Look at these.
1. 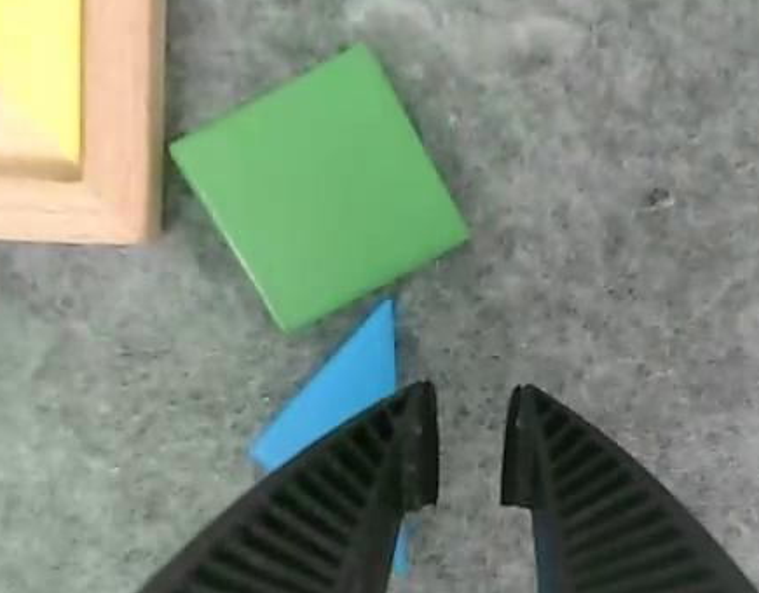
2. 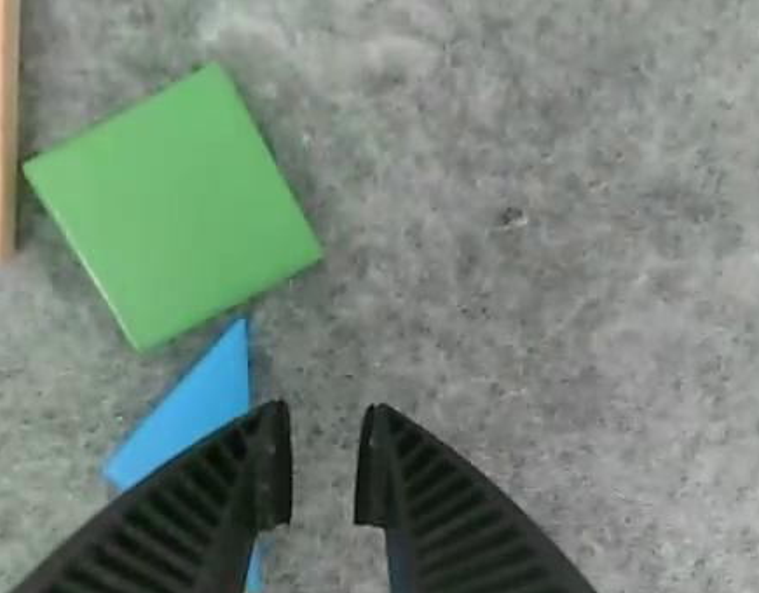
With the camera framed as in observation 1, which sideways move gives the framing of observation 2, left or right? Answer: right
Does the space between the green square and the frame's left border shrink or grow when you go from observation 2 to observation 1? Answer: grow
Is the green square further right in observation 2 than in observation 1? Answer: no
